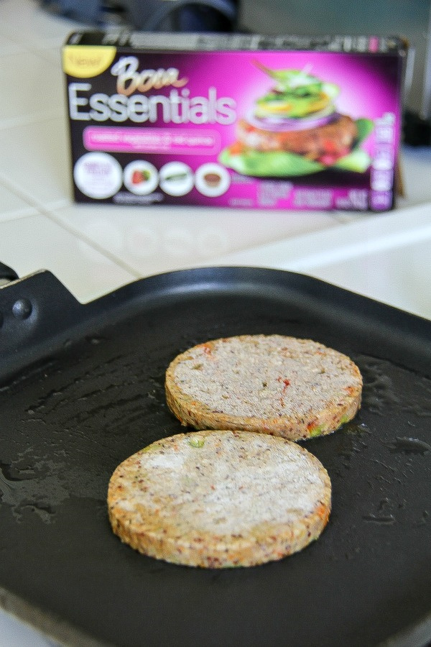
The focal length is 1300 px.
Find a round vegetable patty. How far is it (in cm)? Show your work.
Pixel: (220, 499)
Opposite edges: (108, 501), (330, 497)
Size in the image = √((330 − 108)² + (501 − 497)²) = 222 px
Actual size ≈ 9.5 cm
Distance from the camera = focal length × actual size ÷ size in the image = 1300 × 9.5 ÷ 222 = 55.6 cm
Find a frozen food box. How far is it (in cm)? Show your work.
Pixel: (235, 121)
Opposite edges: (68, 112), (399, 124)
Size in the image = √((399 − 68)² + (124 − 112)²) = 331 px
Actual size ≈ 20.4 cm
Distance from the camera = focal length × actual size ÷ size in the image = 1300 × 20.4 ÷ 331 = 80.1 cm
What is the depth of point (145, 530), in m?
0.54
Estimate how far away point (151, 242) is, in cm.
80.6
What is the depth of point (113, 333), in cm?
66.6
